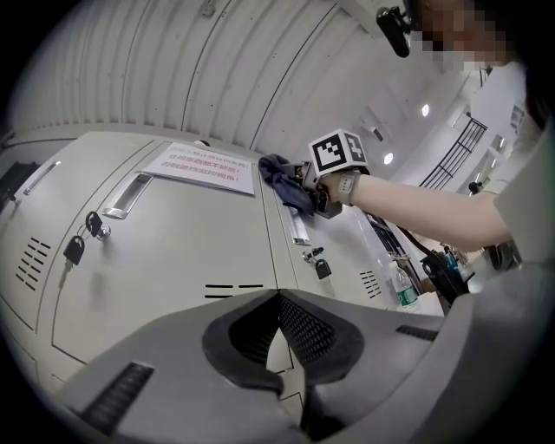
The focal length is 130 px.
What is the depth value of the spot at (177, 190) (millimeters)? 179 mm
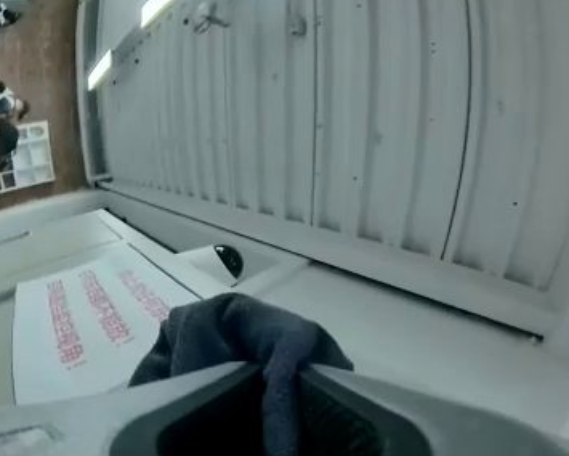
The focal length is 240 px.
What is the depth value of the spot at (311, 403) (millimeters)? 83 mm
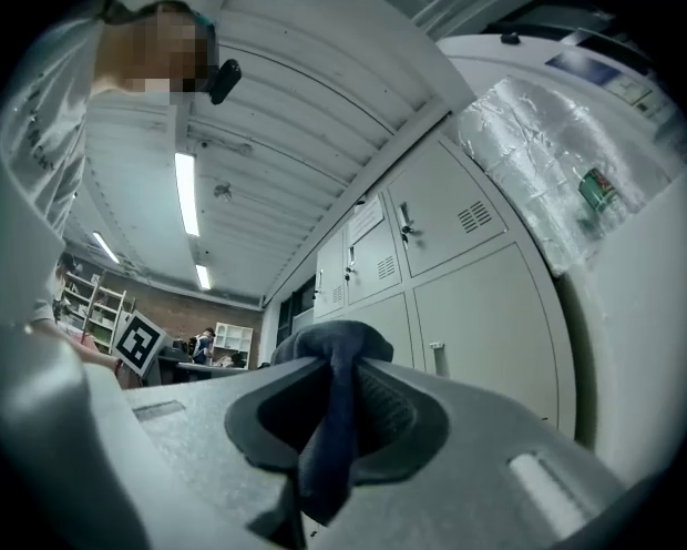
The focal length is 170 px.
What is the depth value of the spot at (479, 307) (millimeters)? 283 mm
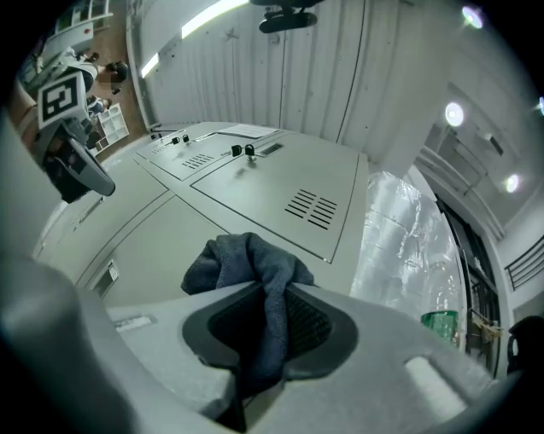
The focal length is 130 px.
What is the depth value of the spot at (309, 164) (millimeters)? 280 mm
